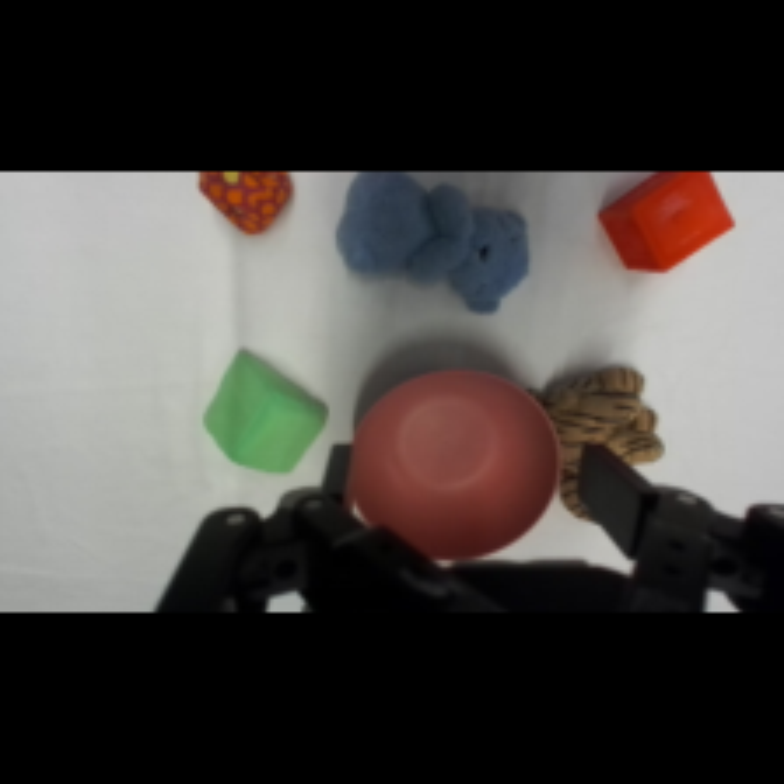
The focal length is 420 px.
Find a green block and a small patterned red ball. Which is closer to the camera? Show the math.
Green block: at (264, 411), depth ≈ 35.2 cm
Small patterned red ball: at (246, 197), depth ≈ 29.9 cm
Depths: 29.9 < 35.2
Closer: small patterned red ball
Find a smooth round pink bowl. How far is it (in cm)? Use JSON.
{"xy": [453, 463], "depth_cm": 41.0}
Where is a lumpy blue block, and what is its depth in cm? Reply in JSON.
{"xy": [432, 236], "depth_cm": 30.5}
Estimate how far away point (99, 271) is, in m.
0.37
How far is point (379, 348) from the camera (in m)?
0.38
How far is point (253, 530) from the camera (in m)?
0.10
